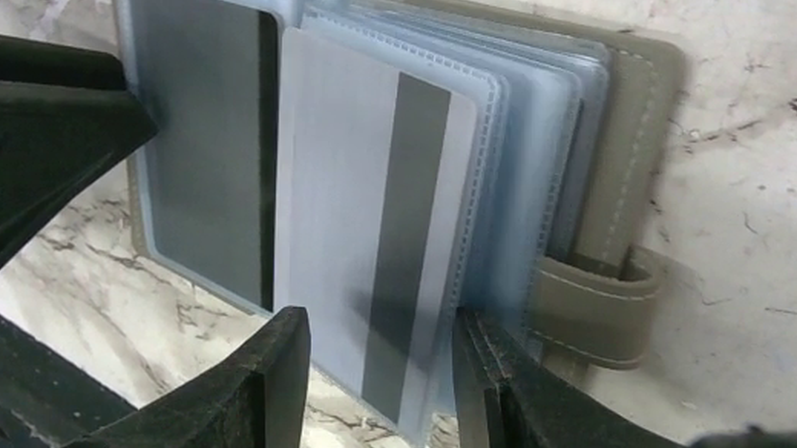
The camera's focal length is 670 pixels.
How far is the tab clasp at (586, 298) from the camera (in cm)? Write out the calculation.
Physical span ~ 2.5 cm
Edge pixels: (533, 286), (653, 314)
Span in pixels = sqrt((653 - 533)**2 + (314 - 286)**2) = 123 px
Distance = focal length * physical span / span in pixels = 670 * 2.5 / 123 = 13.6 cm
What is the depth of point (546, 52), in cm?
12.7
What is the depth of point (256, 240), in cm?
18.1
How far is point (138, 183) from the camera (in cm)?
20.3
